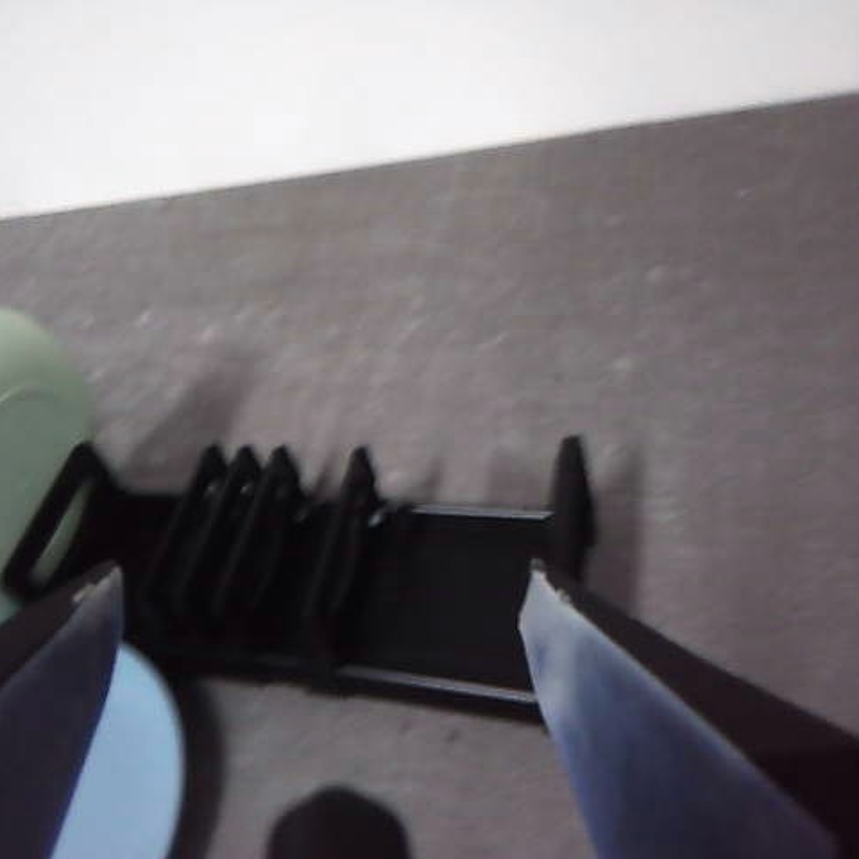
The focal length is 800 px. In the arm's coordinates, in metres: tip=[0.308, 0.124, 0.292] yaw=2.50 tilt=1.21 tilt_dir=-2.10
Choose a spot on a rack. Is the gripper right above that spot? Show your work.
Rack: pixel (457, 573)
Spot straight below the gripper: below the picture
Gap right in the picture ~ 0.000 m
Gap up in the picture ~ 0.189 m
Picture right, in the arm's axes = (cos(yaw), sin(yaw)) = (cos(2.50), sin(2.50)) = (-0.801, 0.598)
Picture up, in the arm's axes = (-sin(yaw), cos(yaw)) = (-0.598, -0.801)
Move = gap right * picture right + gap up * picture up = 0.000 * (-0.801, 0.598) + 0.189 * (-0.598, -0.801) = (-0.113, -0.151) m
New position = tip + move = (0.308, 0.124) + (-0.113, -0.151) = (0.195, -0.027) m
Length of the move = sqrt((-0.113)**2 + (-0.151)**2) = 0.189 m
Lined up (within 0.02 m)? 0.189 >= 0.02, so no
